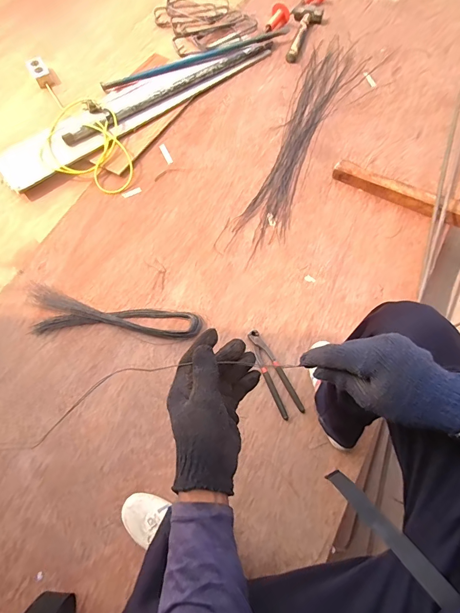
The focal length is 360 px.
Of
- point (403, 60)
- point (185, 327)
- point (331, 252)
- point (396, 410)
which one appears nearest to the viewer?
point (396, 410)

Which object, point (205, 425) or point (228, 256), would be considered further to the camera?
point (228, 256)

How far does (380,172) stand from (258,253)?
499 mm

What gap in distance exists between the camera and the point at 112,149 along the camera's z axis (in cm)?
116.3

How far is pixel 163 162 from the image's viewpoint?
1184 mm

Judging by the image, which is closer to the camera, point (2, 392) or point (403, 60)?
point (2, 392)

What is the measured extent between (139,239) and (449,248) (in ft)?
3.41

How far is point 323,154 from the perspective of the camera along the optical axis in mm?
1184

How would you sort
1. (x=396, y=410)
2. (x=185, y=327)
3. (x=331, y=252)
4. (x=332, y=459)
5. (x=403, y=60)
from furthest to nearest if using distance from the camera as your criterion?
(x=403, y=60), (x=331, y=252), (x=185, y=327), (x=332, y=459), (x=396, y=410)

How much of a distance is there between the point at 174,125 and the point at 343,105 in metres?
0.60

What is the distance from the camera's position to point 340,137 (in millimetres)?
1226

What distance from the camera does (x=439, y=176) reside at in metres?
1.05

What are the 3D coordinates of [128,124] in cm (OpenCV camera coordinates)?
(-34.2, -61.3, 121.5)

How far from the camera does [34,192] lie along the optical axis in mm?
1143

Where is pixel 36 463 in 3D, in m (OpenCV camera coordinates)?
(-0.439, 0.356, 0.818)

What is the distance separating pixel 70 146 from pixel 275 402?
3.371ft

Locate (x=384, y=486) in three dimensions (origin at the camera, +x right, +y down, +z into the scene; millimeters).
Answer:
(339, 396, 793)

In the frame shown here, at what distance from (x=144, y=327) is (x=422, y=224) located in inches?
32.75

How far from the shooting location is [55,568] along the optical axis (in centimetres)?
74.4

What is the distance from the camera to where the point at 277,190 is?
1115mm

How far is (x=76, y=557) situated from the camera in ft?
2.47

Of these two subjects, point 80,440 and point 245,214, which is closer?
point 80,440

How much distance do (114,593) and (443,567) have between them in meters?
0.65
